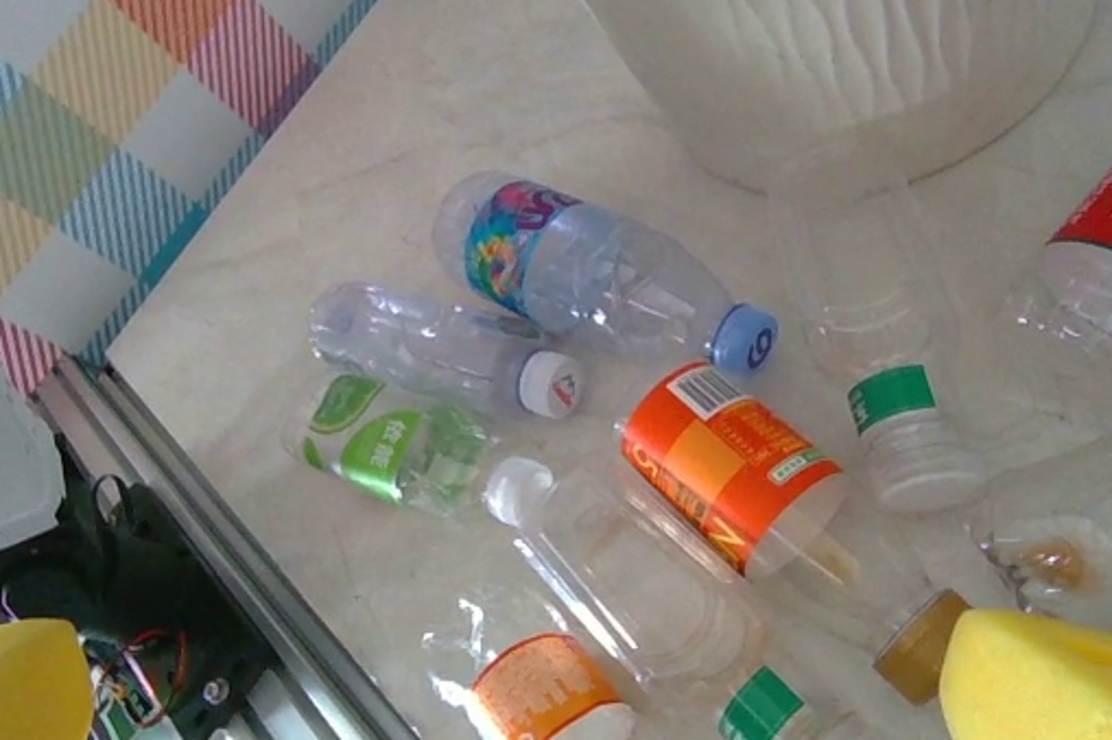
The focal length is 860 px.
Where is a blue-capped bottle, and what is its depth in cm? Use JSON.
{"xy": [604, 280], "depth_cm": 42.3}
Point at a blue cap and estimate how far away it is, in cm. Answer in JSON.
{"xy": [743, 339], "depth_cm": 37.8}
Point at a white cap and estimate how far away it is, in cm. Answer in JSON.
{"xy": [549, 378], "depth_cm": 42.7}
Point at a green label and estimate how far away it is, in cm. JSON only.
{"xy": [763, 706], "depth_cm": 30.2}
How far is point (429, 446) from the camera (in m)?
0.435
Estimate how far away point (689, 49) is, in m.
0.359
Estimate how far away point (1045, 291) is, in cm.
33.9
